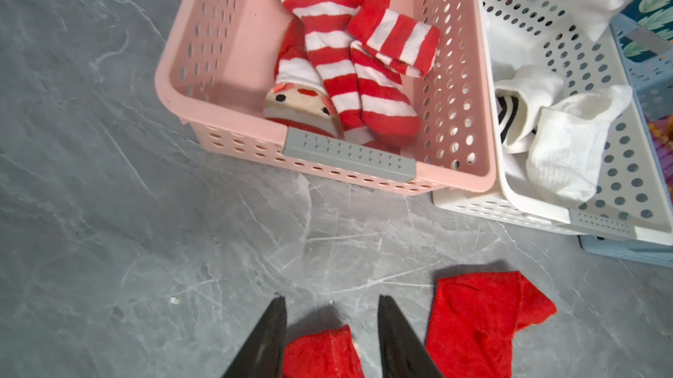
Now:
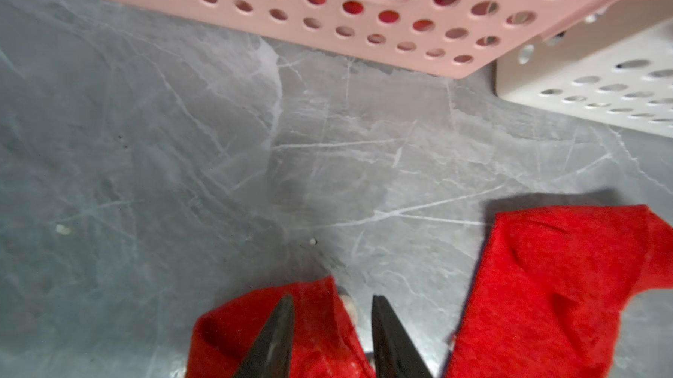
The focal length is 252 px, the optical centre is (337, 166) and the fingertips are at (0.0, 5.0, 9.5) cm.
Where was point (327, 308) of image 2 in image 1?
[346, 346]
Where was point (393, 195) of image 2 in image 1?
[378, 269]
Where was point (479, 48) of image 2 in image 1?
[422, 187]
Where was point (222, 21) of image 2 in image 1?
[279, 165]
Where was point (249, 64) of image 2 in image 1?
[292, 188]
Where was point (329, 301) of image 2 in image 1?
[344, 342]
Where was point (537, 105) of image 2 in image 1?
[456, 210]
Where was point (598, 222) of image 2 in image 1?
[494, 282]
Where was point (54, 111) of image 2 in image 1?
[173, 220]
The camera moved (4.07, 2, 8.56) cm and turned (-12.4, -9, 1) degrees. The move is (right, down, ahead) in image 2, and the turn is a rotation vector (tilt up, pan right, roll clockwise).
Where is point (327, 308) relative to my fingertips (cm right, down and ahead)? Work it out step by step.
In image 1: (346, 346)
Lens distortion: small
With the camera's turn undone = (346, 346) rotated by (12.4, 9, -1) degrees = (385, 275)
Disparity in x = 385 - 327 = 58 px
Pixels from centre = 385 - 337 = 48 px
Depth = (focal length * move right - pixels from centre * move ahead) / disparity = (252 * 4.07 - 48 * 8.56) / 58 = (1025.64 - 410.88) / 58 = 614.76 / 58 = 10.6 cm
Right of the camera ≈ -0.4 cm
Down from the camera ≈ 5.5 cm
From the fingertips = (right, down, depth) - fingertips = (-0.4, 5.5, 10.6) - (0.0, 5.0, 9.5) = (-0.4, 0.5, 1.1) cm
If I closed now, would that point be between the fingertips? maybe
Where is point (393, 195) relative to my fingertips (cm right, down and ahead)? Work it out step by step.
In image 1: (378, 269)
Lens distortion: small
With the camera's turn undone = (378, 269) rotated by (12.4, 9, -1) degrees = (418, 211)
Disparity in x = 418 - 393 = 25 px
Pixels from centre = 418 - 337 = 81 px
Depth = (focal length * move right - pixels from centre * move ahead) / disparity = (252 * 4.07 - 81 * 8.56) / 25 = (1025.64 - 693.36) / 25 = 332.28 / 25 = 13.3 cm
Right of the camera ≈ 3.0 cm
Down from the camera ≈ 1.4 cm
From the fingertips = (right, down, depth) - fingertips = (3.0, 1.4, 13.3) - (0.0, 5.0, 9.5) = (3.0, -3.6, 3.8) cm
If I closed now, would that point be between the fingertips? no
